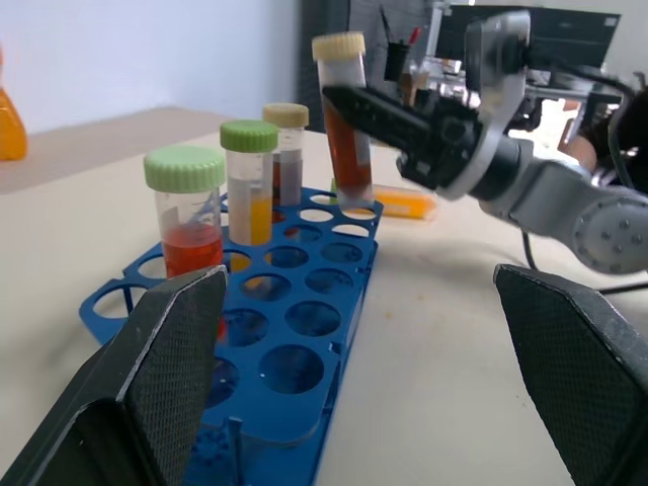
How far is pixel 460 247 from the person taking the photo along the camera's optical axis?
37.6 cm

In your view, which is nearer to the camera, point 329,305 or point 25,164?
point 329,305

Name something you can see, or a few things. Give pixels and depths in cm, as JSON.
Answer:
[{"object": "cream-capped tube", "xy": [286, 152], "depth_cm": 29.7}]

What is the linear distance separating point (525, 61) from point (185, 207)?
20.9 centimetres

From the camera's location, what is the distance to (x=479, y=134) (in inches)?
9.99

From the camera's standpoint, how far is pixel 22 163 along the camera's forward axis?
1.586ft

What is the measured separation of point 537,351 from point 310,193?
10.95 inches

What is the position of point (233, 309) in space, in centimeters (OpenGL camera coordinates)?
(-4.6, -3.4, -20.4)

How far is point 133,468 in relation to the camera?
0.06 m

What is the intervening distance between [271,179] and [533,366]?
19.4cm

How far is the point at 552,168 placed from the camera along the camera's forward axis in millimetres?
264

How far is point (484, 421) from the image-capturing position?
0.20 m

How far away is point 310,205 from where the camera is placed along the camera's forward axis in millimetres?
323

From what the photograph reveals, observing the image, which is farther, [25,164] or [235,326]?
[25,164]

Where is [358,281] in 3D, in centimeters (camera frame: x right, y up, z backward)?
(2.0, -2.3, -23.3)

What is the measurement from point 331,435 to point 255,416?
58 millimetres

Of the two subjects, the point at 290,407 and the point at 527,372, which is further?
the point at 290,407

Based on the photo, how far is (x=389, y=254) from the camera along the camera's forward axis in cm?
35.4
